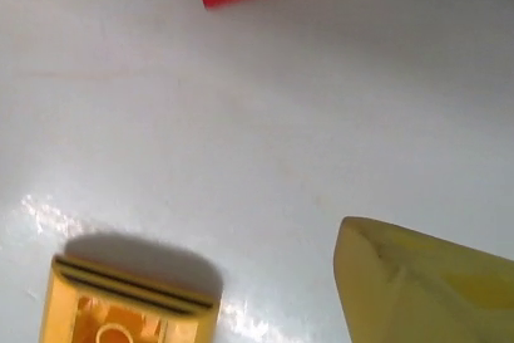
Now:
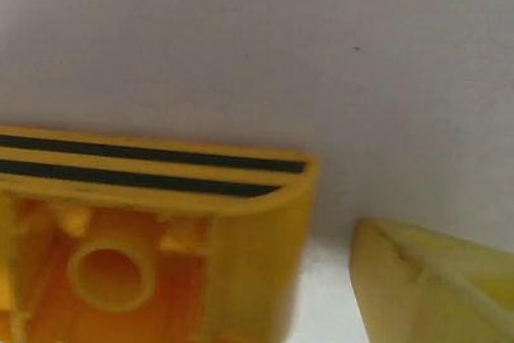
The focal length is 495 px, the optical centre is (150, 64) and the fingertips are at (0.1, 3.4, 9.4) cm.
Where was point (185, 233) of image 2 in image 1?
[151, 328]
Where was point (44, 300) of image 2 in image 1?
out of view
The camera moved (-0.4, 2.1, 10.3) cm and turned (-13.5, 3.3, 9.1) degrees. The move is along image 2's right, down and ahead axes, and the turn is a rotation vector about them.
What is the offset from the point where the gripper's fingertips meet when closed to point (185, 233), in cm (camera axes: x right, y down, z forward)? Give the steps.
In image 1: (151, 328)
Lens distortion: too large to triangulate
Estimated depth ≈ 7.5 cm
Right of the camera = (x - centre x) * depth / focal length = (185 - 150) * 7.5 / 495 = 0.5 cm
Down from the camera = (y - centre y) * depth / focal length = (233 - 64) * 7.5 / 495 = 2.6 cm
Offset = (right, down, depth) - fingertips = (0.5, 2.6, 7.5) - (0.1, 3.4, 9.4) = (0.4, -0.8, -1.9) cm
If I closed now, would that point be between the fingertips? maybe
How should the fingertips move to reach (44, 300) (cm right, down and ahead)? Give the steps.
In image 1: out of view, so can't triangulate
Estimated depth ≈ 8.2 cm
Right of the camera = (x - centre x) * depth / focal length = (44 - 150) * 8.2 / 495 = -1.8 cm
Down from the camera = (y - centre y) * depth / focal length = (300 - 64) * 8.2 / 495 = 3.9 cm
Offset = (right, down, depth) - fingertips = (-1.8, 3.9, 8.2) - (0.1, 3.4, 9.4) = (-1.9, 0.5, -1.2) cm
If I closed now, would that point be between the fingertips? yes
